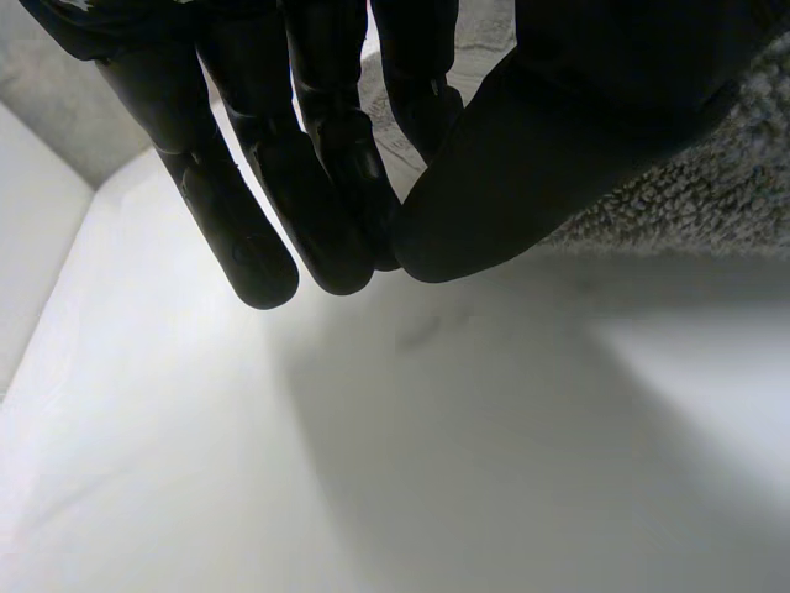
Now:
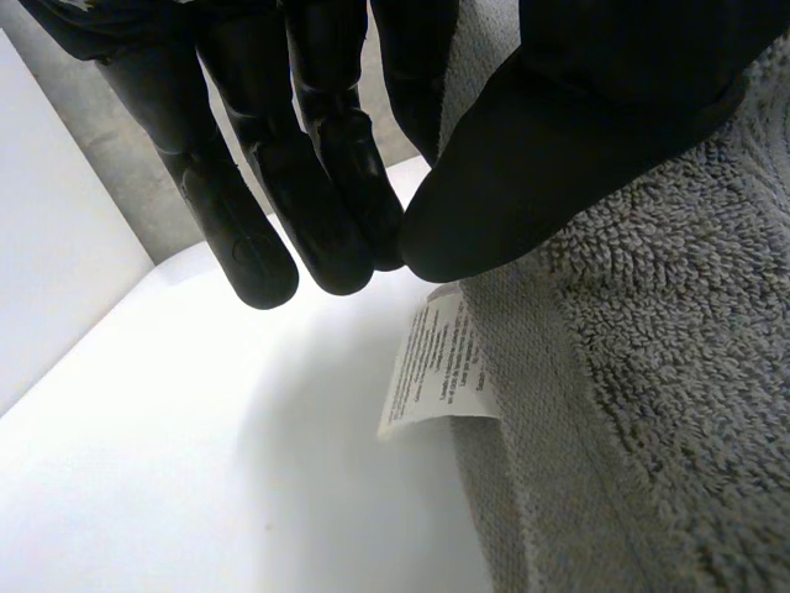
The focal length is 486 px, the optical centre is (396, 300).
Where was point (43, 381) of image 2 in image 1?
[63, 276]
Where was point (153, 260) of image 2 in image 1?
[93, 186]
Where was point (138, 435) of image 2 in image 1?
[175, 253]
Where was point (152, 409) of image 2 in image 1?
[174, 242]
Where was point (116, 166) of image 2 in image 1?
[29, 105]
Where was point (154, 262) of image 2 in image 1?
[95, 188]
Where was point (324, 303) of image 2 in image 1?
hidden
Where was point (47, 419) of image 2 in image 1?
[93, 282]
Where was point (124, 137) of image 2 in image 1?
[28, 76]
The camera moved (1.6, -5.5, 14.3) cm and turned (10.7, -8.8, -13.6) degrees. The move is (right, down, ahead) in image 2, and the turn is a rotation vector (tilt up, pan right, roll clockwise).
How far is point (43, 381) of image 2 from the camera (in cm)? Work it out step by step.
Match in image 1: (63, 276)
Lens distortion: small
Without the rotation = (63, 276) rotated by (-10.7, 8.8, 13.6) degrees = (167, 302)
Disparity in x = 167 - 43 = 124 px
Pixels from centre = 167 - 396 = -229 px
Depth = (focal length * move right - pixels from centre * move ahead) / disparity = (486 * 1.6 - (-229) * 14.3) / 124 = (777.6 - (-3274.7)) / 124 = 4052.3 / 124 = 32.7 cm
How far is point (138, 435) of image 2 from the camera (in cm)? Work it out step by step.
Match in image 1: (175, 253)
Lens distortion: small
Without the rotation = (175, 253) rotated by (-10.7, 8.8, 13.6) degrees = (266, 304)
Disparity in y = 304 - 435 = -131 px
Pixels from centre = 304 - 300 = 4 px
Depth = (focal length * move down - pixels from centre * move ahead) / disparity = (486 * (-5.5) - 4 * 14.3) / (-131) = (-2673 - 57.2) / (-131) = -2730.2 / (-131) = 20.8 cm
